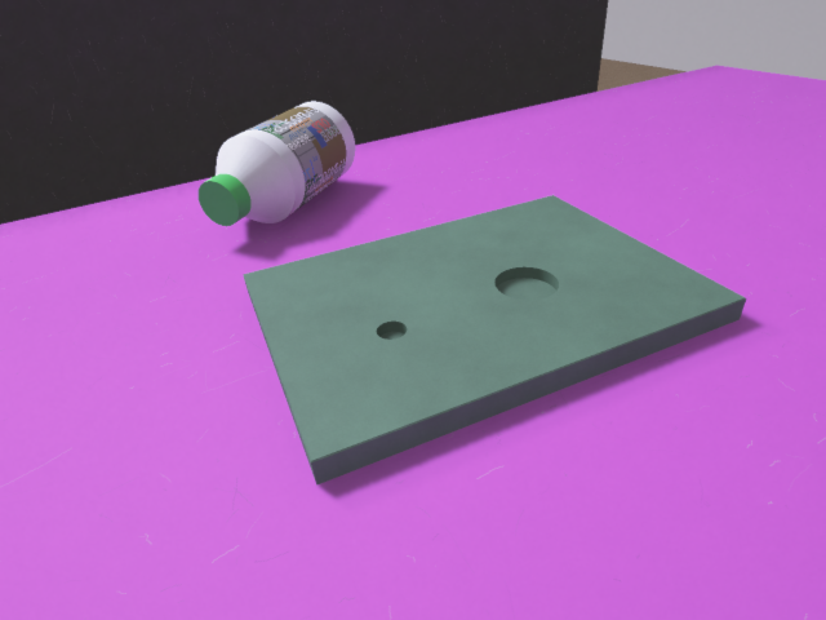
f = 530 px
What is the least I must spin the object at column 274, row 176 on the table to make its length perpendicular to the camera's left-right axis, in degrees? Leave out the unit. 24
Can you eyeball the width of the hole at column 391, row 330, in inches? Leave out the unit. 0.5
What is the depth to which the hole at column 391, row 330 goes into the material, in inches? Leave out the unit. 0.2
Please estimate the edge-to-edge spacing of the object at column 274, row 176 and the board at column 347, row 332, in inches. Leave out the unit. 2.1
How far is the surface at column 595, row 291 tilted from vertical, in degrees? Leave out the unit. 90
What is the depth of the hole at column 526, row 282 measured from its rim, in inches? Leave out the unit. 0.3
